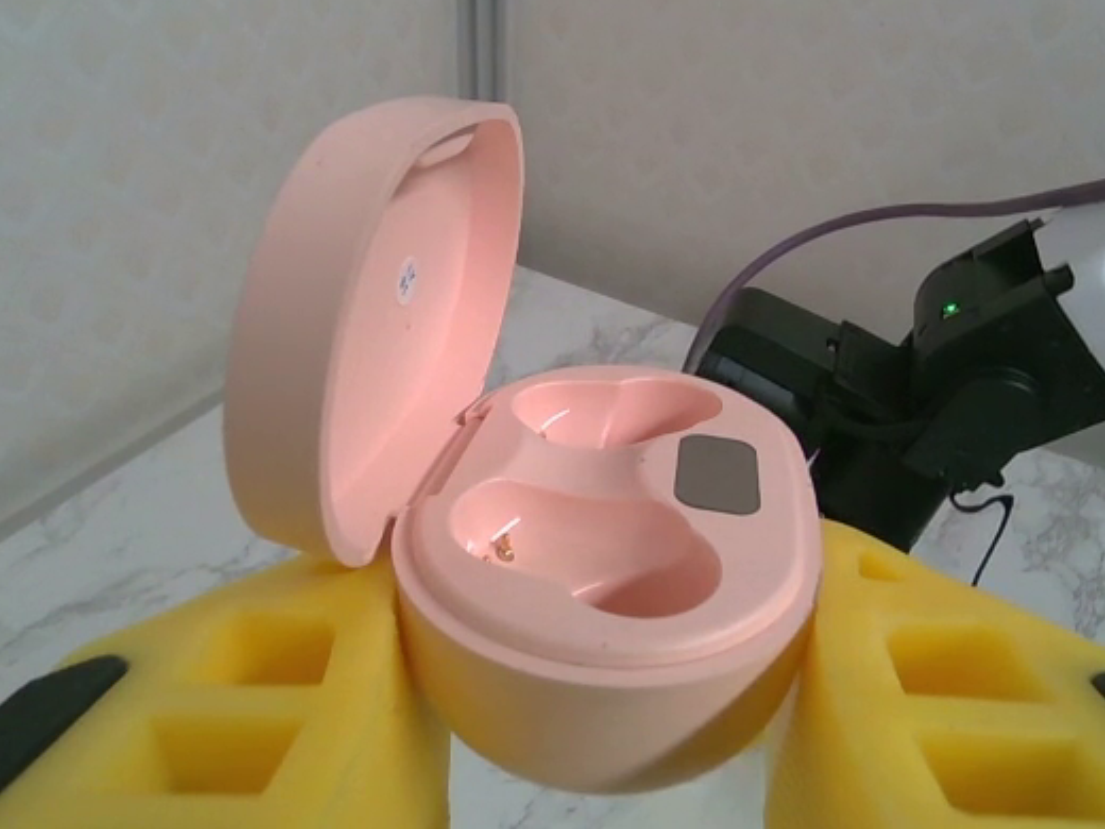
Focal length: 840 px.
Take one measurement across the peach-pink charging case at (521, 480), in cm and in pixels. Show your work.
Physical span ≈ 6.2 cm
Endpoints: (278, 199), (748, 742)
Span in pixels = √((748 − 278)² + (742 − 199)²) = 718 px
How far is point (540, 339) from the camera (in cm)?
74.2
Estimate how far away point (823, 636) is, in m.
0.068
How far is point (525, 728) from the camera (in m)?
0.068
